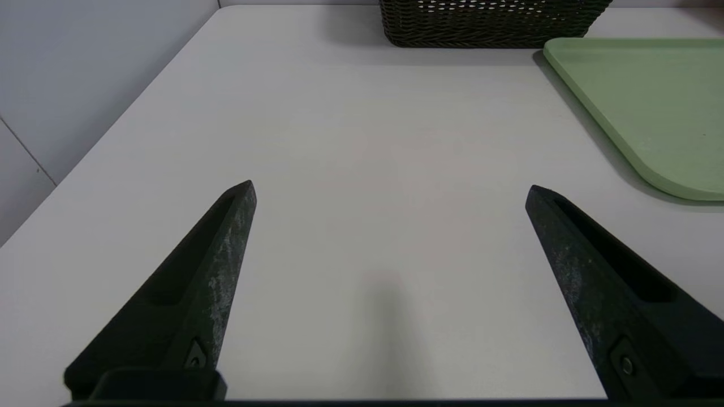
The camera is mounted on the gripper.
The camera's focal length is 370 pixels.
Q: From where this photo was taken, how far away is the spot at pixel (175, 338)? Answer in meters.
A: ~0.067 meters
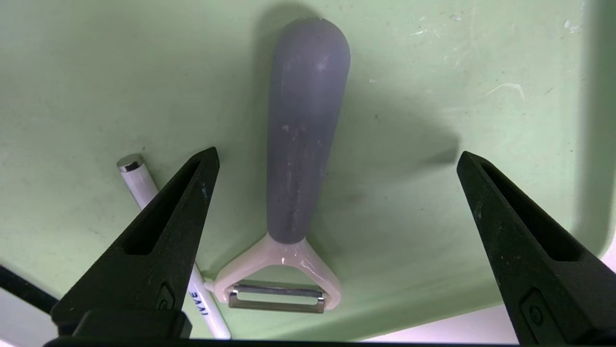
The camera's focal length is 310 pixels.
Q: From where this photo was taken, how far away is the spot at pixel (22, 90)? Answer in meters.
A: ~0.111 meters
